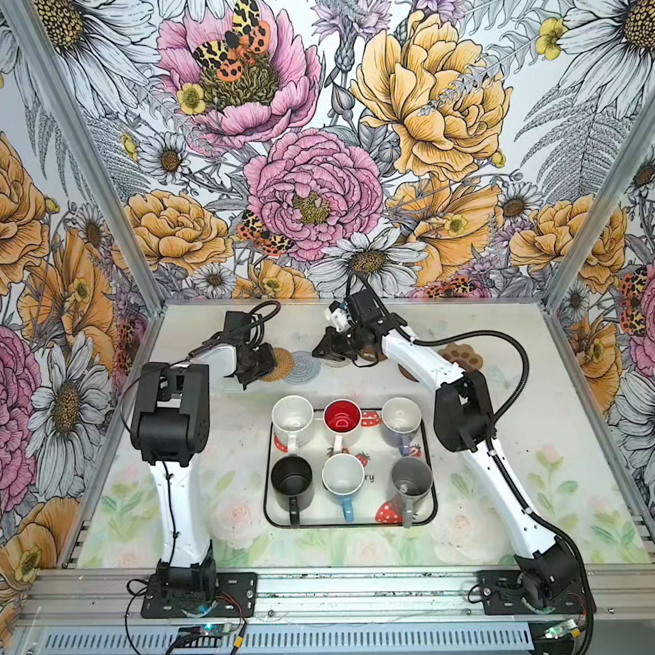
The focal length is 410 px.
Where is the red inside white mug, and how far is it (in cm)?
(342, 417), 96.5 cm
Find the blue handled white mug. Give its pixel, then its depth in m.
(343, 475), 0.859 m
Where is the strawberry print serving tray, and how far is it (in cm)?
(368, 482), 89.2 cm
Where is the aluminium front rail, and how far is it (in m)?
(47, 597), 0.767 m
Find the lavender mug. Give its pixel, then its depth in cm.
(400, 419), 96.6 cm
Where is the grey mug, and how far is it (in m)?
(411, 480), 0.860 m
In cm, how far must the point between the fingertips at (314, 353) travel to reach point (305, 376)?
6.5
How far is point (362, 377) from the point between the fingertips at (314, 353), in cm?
13.9
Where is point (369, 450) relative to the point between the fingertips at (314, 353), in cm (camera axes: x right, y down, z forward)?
13.1, 21.3, -12.3
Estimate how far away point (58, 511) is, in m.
0.837
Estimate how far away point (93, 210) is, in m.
0.969
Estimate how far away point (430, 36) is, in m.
0.789
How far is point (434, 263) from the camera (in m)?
1.191
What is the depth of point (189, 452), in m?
0.576
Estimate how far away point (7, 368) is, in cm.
71.2
